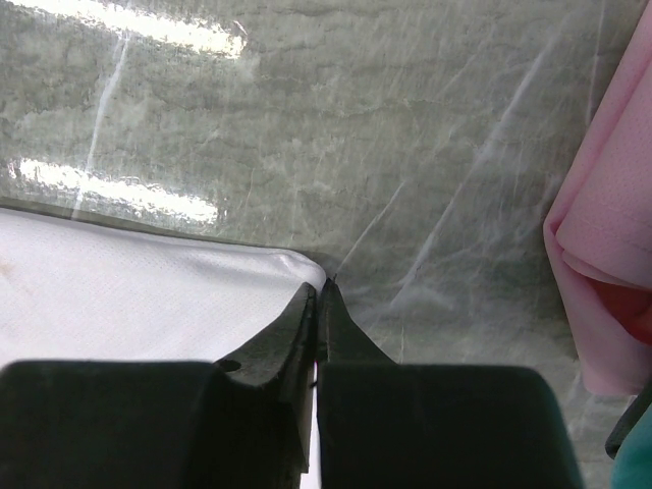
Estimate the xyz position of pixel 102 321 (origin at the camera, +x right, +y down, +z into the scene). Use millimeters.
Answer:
(-93, 32, 159)

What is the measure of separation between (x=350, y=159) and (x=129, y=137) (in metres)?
0.072

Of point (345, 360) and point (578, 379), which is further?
point (578, 379)

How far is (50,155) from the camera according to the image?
13.3cm

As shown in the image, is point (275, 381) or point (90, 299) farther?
point (90, 299)

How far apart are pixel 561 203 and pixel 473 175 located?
29 millimetres

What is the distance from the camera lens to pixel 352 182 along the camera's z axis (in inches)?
5.25

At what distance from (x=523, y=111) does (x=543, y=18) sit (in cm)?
2.5

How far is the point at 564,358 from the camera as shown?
0.161 m

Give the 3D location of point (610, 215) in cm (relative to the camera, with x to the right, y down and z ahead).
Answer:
(7.6, -0.7, 10.9)

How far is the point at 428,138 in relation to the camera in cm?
12.6

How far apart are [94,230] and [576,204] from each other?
16.1 centimetres

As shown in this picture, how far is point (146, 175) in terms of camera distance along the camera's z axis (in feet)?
0.442

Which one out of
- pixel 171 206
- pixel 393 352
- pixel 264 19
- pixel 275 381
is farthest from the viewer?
pixel 393 352

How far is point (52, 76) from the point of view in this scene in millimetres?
122

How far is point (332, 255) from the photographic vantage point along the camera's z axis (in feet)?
0.475

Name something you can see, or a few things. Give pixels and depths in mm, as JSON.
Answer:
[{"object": "pink shirt", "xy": [601, 234], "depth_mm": 111}]

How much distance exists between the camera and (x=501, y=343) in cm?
15.9
